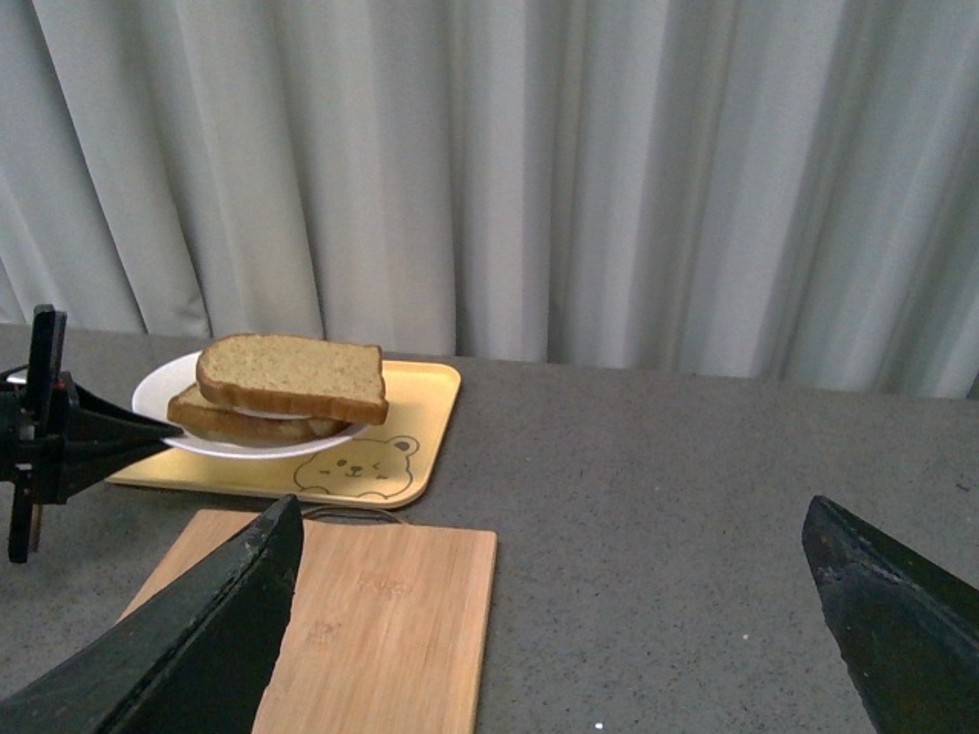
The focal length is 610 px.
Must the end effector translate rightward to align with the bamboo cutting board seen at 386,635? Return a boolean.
false
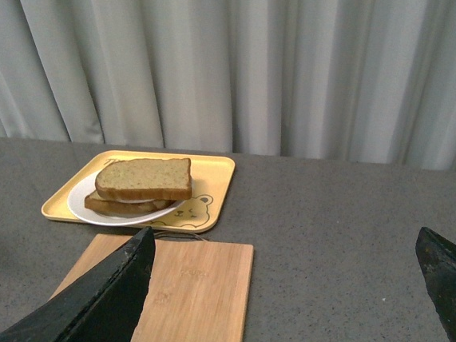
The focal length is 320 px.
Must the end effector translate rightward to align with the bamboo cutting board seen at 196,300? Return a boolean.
false
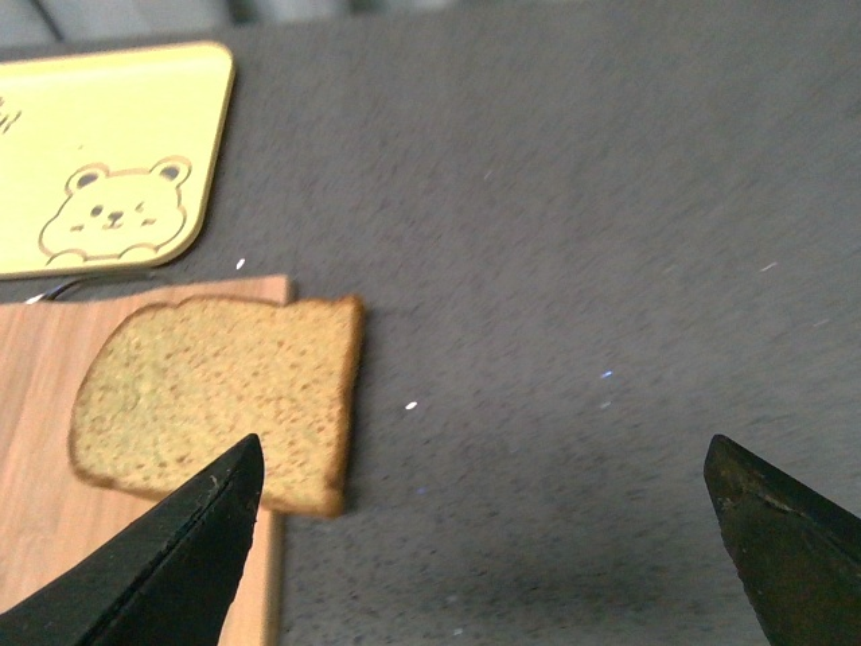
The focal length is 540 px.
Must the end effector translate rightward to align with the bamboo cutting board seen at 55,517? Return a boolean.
false
